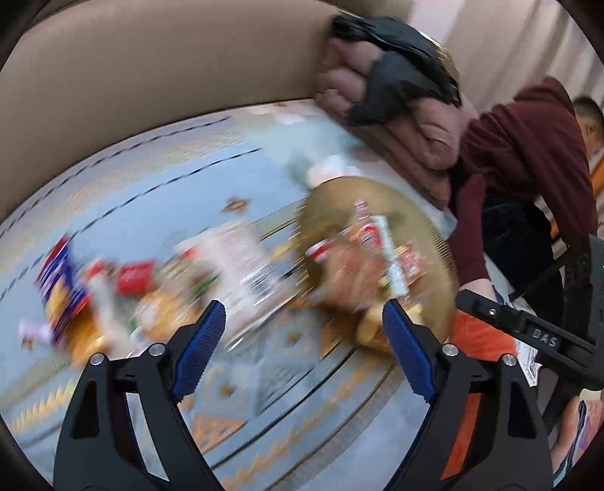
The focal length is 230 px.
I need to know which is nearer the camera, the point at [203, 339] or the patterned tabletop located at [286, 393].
The point at [203, 339].

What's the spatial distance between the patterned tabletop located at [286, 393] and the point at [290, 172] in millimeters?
Around 337 millimetres.

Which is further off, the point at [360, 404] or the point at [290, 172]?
The point at [290, 172].

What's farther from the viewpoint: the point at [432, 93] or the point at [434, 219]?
The point at [434, 219].

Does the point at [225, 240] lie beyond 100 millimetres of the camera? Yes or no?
Yes.

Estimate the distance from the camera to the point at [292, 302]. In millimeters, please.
Around 275 millimetres.

